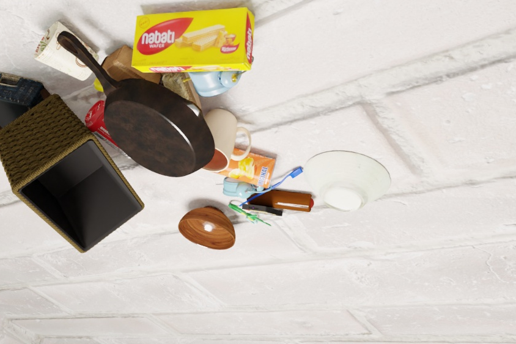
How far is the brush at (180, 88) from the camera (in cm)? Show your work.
Edge pixels: (161, 78), (201, 103)
Real size across the line of sight ≈ 9.0 cm
Apparent size = √((201 − 161)² + (103 − 78)²) = 47 px
Focal length ≈ 560 px
Depth = focal length × real size ÷ apparent size = 560 × 9.0 ÷ 47 = 107.2 cm
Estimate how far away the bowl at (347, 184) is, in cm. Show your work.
Edge pixels: (305, 178), (391, 178)
Real size across the line of sight ≈ 17.4 cm
Apparent size = 391 − 305 = 86 px
Depth = focal length × real size ÷ apparent size = 560 × 17.4 ÷ 86 = 113.3 cm
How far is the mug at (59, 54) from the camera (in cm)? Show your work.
Edge pixels: (37, 45), (92, 73)
Real size across the line of sight ≈ 11.8 cm
Apparent size = √((92 − 37)² + (73 − 45)²) = 62 px
Depth = focal length × real size ÷ apparent size = 560 × 11.8 ÷ 62 = 106.6 cm
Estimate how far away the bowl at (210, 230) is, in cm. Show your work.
Edge pixels: (178, 227), (234, 228)
Real size across the line of sight ≈ 14.0 cm
Apparent size = √((234 − 178)² + (228 − 227)²) = 56 px
Depth = focal length × real size ÷ apparent size = 560 × 14.0 ÷ 56 = 140.0 cm
